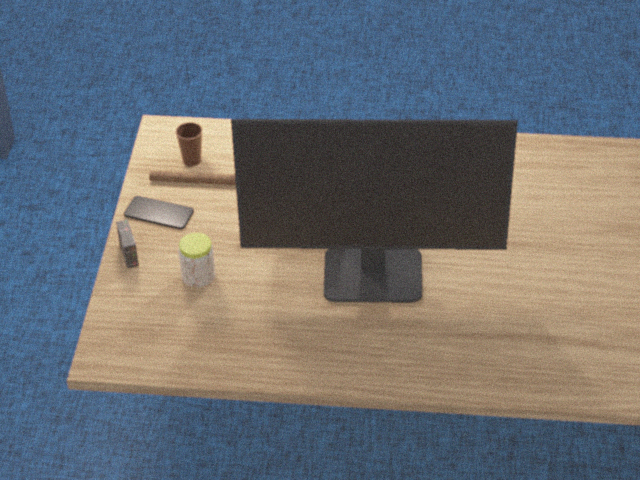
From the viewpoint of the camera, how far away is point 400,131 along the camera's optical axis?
10.374ft

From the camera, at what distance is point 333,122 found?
3152 millimetres

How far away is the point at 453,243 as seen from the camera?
11.079ft

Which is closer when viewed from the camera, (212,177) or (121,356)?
(121,356)

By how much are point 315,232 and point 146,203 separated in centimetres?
48.8

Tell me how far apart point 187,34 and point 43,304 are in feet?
4.461

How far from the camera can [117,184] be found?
191.96 inches

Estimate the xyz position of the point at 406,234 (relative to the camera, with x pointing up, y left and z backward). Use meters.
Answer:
(0.012, -0.189, -3.362)

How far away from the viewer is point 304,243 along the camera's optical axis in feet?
11.124

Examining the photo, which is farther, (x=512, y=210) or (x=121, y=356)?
(x=512, y=210)

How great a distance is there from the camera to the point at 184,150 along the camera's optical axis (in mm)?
3705

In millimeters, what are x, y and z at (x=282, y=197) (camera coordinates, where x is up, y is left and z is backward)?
(91, 80, -3298)

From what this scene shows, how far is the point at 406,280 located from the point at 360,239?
150 mm

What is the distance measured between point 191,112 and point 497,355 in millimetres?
2126

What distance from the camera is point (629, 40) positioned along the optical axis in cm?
537.0

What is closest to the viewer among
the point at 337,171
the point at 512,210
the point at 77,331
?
the point at 337,171

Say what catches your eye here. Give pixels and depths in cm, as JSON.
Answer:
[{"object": "cup", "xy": [190, 142], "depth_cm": 368.0}, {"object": "phone", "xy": [159, 212], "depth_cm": 361.5}]

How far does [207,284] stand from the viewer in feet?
11.293
